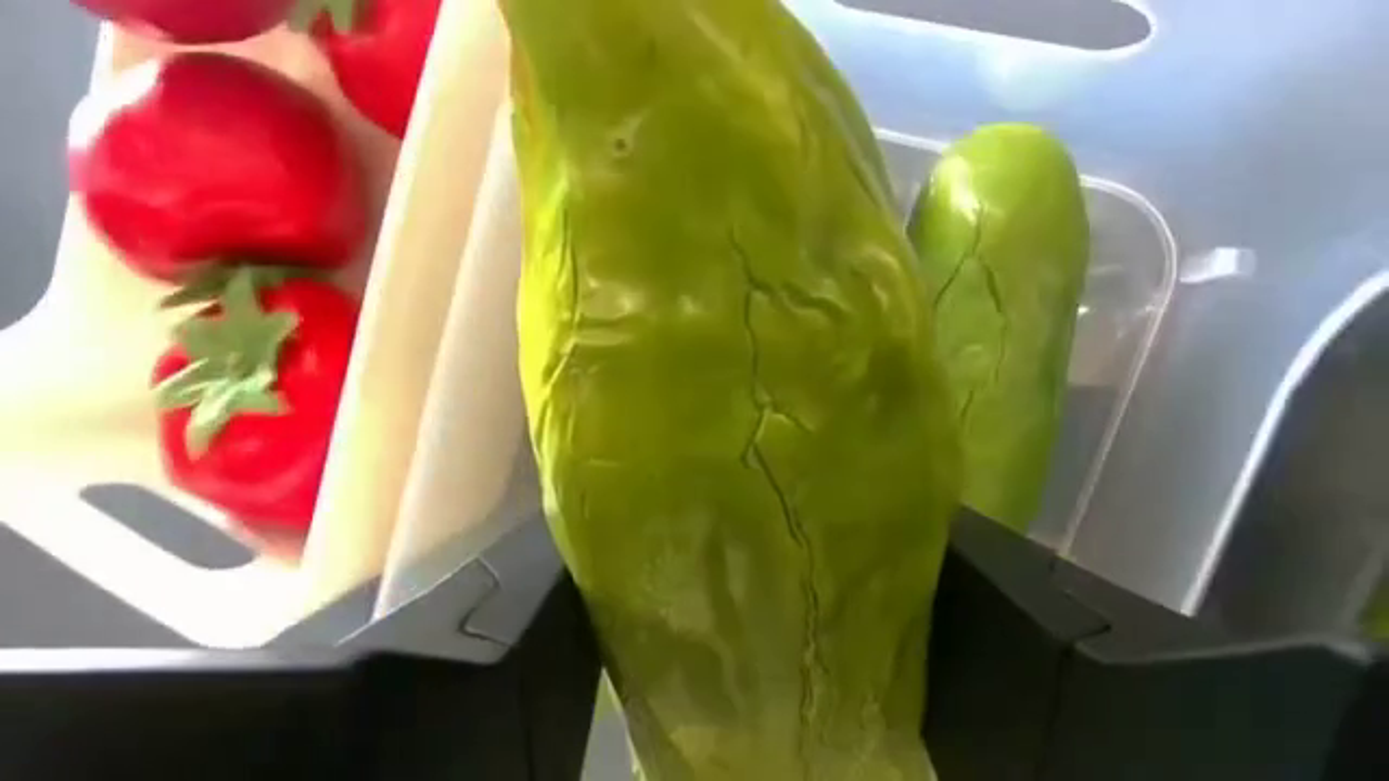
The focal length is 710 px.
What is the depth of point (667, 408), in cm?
6.8
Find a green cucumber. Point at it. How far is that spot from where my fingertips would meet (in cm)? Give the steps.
Where the fingertips would meet: pixel (759, 512), depth ≈ 10.9 cm
Green cucumber: pixel (728, 413), depth ≈ 6.7 cm
Forward = object depth − fingertip depth = 6.7 − 10.9 = -4.2 cm
Right of the fingertips ≈ -0.7 cm
Down from the fingertips ≈ -1.7 cm
Straight-line distance = √(forward² + right² + down²) = √((-4.2)² + (-0.7)² + (-1.7)²) = 4.6 cm
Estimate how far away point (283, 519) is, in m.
0.18
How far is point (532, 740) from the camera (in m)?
0.06
